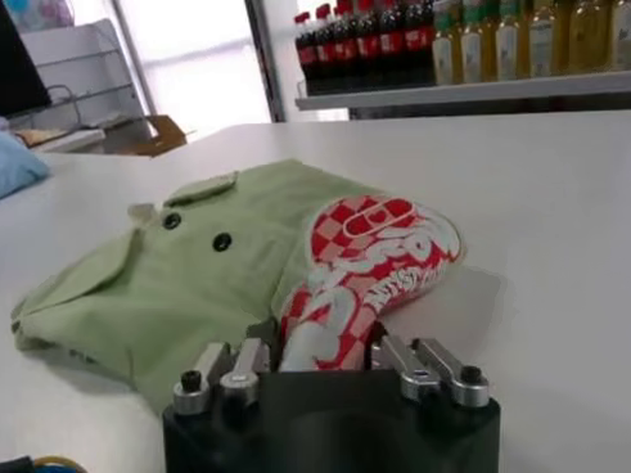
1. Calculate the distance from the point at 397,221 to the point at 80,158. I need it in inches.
33in
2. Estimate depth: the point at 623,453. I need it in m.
0.16m
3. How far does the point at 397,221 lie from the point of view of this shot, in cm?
25cm
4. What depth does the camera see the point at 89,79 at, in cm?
291cm
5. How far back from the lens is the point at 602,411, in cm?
18cm
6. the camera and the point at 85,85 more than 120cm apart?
yes
